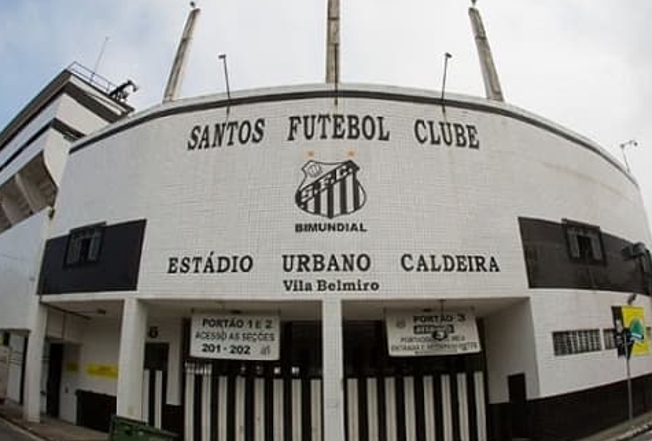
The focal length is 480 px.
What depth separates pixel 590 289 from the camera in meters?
17.6

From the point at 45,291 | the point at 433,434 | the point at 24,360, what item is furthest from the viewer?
the point at 24,360

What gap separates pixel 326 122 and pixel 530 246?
26.4 ft

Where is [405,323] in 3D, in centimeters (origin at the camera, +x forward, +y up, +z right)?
(1564, -328, 256)

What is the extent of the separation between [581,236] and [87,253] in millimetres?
18654

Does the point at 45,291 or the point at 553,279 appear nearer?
the point at 553,279

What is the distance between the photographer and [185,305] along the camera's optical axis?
16222mm

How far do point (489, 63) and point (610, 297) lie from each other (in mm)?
11424

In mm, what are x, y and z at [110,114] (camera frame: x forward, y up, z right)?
(29894, 6571, -13322)

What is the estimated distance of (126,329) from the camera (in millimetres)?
15970

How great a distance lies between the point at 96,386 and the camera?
805 inches

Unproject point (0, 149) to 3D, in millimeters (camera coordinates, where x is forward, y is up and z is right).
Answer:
(36835, 5441, -24569)

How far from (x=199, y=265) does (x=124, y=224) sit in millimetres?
3985

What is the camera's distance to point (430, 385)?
53.7 feet

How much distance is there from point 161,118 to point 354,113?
24.0ft

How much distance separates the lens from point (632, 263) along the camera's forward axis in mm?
20673

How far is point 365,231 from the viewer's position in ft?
49.4

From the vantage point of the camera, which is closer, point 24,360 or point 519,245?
point 519,245

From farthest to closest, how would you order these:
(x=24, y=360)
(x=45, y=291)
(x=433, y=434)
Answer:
(x=24, y=360) > (x=45, y=291) > (x=433, y=434)

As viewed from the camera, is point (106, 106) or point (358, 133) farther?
point (106, 106)

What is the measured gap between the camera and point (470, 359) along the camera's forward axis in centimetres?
1699

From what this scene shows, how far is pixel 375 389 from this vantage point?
1614cm

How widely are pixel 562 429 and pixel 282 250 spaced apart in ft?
33.7
